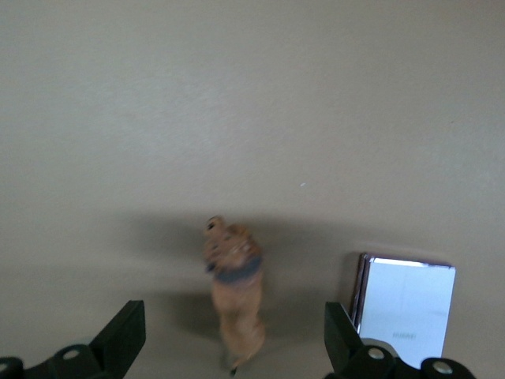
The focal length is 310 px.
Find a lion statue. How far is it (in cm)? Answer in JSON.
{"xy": [233, 288], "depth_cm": 18.6}
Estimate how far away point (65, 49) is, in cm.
20.9
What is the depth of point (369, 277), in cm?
23.1
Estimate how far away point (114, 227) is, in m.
0.220
